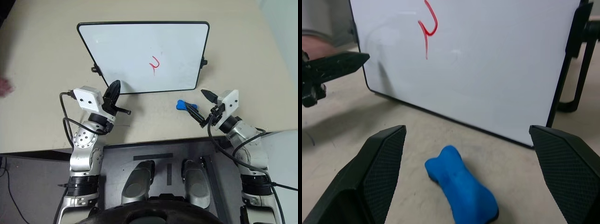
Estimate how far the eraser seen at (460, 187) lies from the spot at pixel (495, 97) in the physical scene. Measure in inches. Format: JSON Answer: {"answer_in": 3.9}
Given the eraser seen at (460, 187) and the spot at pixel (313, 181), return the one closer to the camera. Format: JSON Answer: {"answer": "eraser seen at (460, 187)"}
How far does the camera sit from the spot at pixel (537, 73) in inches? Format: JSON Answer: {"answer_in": 6.5}
